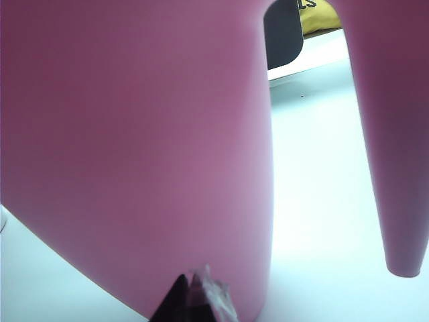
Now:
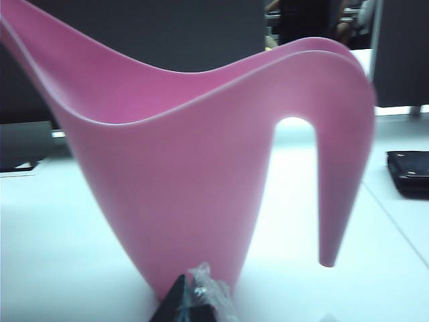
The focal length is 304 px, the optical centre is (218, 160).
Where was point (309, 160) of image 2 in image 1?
hidden
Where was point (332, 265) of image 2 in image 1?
[413, 275]
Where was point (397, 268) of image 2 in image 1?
out of view
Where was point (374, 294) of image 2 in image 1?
out of view
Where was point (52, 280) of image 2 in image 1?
[50, 303]
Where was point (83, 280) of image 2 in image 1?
[81, 300]
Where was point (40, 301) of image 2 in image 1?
out of view
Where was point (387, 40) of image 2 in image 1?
out of view
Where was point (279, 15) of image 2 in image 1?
out of view
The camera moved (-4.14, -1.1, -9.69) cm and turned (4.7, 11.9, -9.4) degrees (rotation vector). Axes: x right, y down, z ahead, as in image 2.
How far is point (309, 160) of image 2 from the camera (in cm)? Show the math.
In image 1: hidden, so can't triangulate
Depth ≈ 48.5 cm
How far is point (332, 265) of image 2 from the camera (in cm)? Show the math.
In image 1: (413, 275)
Lens distortion: small
With the camera's turn undone = (413, 275) rotated by (-4.7, -11.9, 9.4) degrees = (318, 316)
Disparity in y = 316 − 265 = 51 px
Pixels from centre = 316 − 160 = 156 px
Depth = (focal length × move down − pixels from centre × move ahead) / disparity = (304 × (-1.1) − 156 × (-9.69)) / 51 = (-334.4 − (-1511.64)) / 51 = 1177.24 / 51 = 23.1 cm
